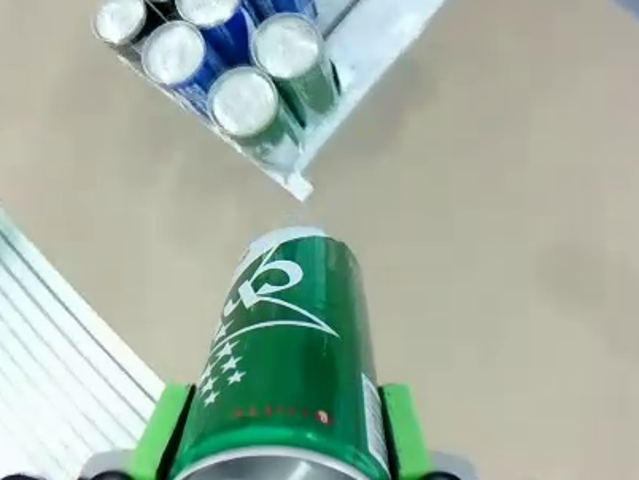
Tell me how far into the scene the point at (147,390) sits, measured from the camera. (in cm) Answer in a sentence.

The z-distance from the camera to the point at (147,390) is 67.6 centimeters.

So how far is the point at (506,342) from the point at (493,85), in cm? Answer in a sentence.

A straight line from the point at (506,342) to the point at (493,85) would be 23.8 centimeters long.

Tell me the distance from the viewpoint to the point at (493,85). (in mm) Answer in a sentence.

The z-distance from the camera to the point at (493,85) is 513 millimeters.

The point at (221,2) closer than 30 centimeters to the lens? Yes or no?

no

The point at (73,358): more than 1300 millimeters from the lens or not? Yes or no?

no

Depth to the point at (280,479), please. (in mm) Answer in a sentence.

The z-distance from the camera to the point at (280,479) is 99 millimeters.

